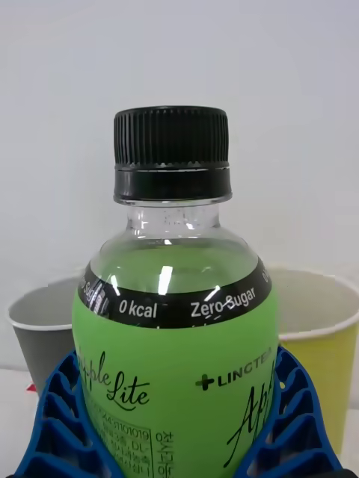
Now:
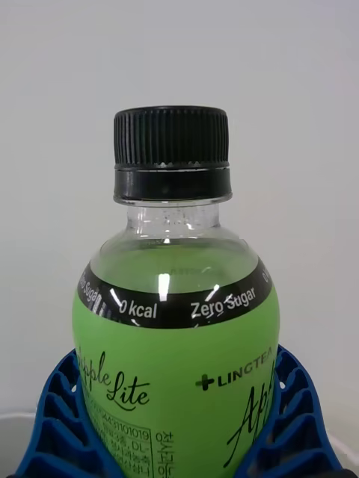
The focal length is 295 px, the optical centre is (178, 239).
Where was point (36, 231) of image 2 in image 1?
hidden
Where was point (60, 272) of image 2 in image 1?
hidden
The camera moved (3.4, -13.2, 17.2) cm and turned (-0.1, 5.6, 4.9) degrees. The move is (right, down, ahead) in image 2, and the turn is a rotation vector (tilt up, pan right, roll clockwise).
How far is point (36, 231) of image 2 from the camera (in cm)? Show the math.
Same point in image 1: hidden, so can't triangulate
Estimated depth ~ 25.3 cm
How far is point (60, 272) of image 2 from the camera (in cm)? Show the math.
Same point in image 1: hidden, so can't triangulate
Estimated depth ~ 25.8 cm
